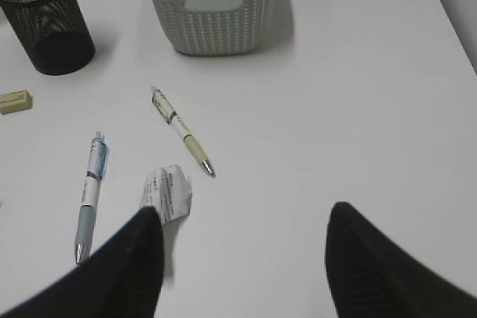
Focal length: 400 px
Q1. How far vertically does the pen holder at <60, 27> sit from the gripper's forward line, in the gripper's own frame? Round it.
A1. up by 1 cm

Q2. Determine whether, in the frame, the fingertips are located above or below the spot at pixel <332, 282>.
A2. above

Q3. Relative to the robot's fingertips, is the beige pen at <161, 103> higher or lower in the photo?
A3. higher

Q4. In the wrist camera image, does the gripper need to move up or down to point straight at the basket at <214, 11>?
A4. up

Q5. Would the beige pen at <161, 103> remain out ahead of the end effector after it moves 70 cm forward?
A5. no

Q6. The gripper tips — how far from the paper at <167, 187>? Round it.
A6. 25 cm

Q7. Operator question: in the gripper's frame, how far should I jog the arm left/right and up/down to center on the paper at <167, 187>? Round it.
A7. left by 7 cm; down by 11 cm

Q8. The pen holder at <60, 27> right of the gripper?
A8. no

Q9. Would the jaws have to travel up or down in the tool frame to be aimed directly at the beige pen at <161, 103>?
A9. down

